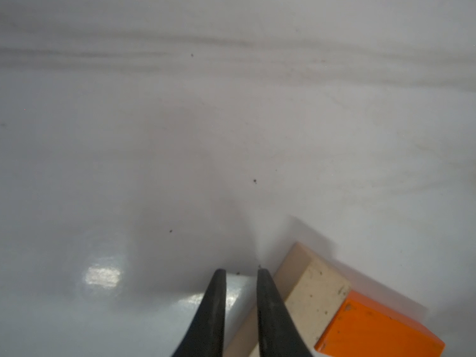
tool tip to the orange block (centimeters) = 6.8
